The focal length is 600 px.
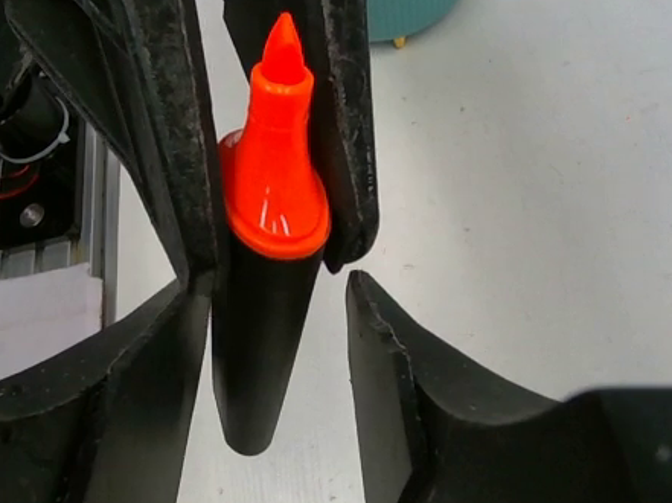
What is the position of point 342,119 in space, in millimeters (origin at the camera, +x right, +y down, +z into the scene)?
(1, -20, 88)

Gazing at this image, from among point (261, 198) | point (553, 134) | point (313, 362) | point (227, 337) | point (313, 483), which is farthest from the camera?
point (553, 134)

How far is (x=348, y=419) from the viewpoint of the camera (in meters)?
0.357

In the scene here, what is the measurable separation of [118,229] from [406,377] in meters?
0.396

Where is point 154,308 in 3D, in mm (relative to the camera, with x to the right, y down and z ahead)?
(-35, 11, 114)

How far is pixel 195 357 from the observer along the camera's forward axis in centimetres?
13.4

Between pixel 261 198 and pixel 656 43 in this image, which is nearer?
pixel 261 198

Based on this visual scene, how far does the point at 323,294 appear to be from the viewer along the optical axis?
1.284 ft

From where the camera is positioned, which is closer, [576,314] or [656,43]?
[576,314]

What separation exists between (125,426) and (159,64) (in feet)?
0.160

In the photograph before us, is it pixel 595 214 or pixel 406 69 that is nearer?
pixel 595 214

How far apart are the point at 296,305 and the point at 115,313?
353mm

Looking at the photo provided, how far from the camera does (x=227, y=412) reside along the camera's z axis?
126mm

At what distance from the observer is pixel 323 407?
0.363 metres

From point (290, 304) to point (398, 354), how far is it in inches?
0.72

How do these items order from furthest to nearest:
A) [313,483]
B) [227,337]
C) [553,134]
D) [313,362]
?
[553,134] > [313,362] > [313,483] > [227,337]

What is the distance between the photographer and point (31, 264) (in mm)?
439

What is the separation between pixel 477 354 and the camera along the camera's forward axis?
1.183 feet

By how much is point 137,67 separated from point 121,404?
0.044 metres

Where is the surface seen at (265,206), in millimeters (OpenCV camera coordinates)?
(-10, -6, 81)

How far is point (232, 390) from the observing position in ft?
0.387

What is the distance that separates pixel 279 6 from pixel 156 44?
0.029 metres

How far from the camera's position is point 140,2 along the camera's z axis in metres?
0.073
